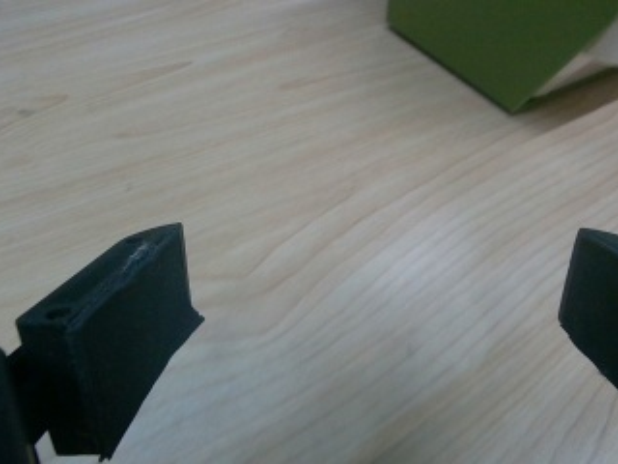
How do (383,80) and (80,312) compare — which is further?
(383,80)

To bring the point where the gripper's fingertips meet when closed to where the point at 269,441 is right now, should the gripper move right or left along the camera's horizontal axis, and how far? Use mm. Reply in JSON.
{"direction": "left", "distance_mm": 29}

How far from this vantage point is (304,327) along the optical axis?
0.480ft

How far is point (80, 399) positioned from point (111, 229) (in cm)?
12.5

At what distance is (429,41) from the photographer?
24.9 centimetres

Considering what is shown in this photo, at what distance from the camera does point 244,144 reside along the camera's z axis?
0.688ft

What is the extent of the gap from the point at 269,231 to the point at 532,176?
12.5 cm

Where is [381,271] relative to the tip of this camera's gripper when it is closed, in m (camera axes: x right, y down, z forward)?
(0.010, 0.009, 0.048)

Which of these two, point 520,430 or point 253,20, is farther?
point 253,20

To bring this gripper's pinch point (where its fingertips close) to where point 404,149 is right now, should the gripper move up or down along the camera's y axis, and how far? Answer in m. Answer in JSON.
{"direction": "up", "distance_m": 0.047}

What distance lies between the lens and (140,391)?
0.257 ft

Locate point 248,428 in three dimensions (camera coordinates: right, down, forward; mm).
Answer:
(-18, 59, 127)

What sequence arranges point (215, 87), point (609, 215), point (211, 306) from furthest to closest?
point (215, 87) > point (609, 215) > point (211, 306)

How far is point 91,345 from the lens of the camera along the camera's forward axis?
6.5cm

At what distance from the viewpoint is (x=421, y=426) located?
0.409 feet

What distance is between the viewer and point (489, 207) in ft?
0.585

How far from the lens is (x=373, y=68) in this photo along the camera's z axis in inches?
9.90

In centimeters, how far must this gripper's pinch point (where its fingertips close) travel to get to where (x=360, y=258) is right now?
5.3

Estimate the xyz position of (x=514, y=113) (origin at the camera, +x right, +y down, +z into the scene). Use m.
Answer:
(0.112, -0.065, 0.220)

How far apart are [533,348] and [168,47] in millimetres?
266

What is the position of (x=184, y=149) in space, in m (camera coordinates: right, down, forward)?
(-0.060, -0.040, 0.208)

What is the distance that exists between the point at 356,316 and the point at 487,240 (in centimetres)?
6.5

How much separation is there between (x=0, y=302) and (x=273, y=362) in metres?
0.103

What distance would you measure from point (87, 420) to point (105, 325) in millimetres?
14

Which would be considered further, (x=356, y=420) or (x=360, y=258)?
(x=360, y=258)

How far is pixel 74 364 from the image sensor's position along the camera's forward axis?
0.205 ft

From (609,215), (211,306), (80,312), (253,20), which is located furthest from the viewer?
(253,20)
